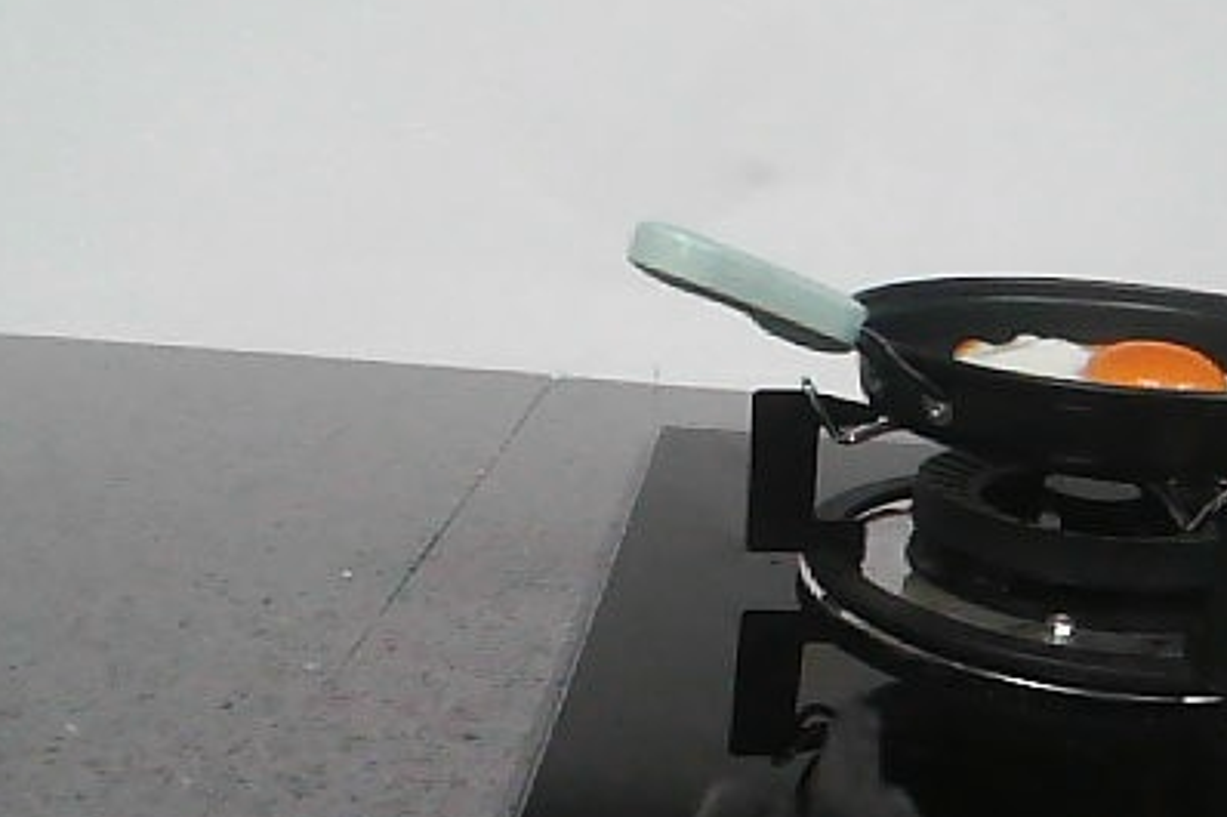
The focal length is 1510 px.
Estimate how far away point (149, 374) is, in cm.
66.7
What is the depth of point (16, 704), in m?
0.360
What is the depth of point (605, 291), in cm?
70.8
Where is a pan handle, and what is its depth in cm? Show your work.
Location: (732, 269)
Edge pixels: (630, 240), (858, 334)
Apparent size = √((858 − 630)² + (334 − 240)²) = 247 px
Actual size ≈ 6.2 cm
Depth = focal length × actual size ÷ apparent size = 1510 × 6.2 ÷ 247 = 37.9 cm
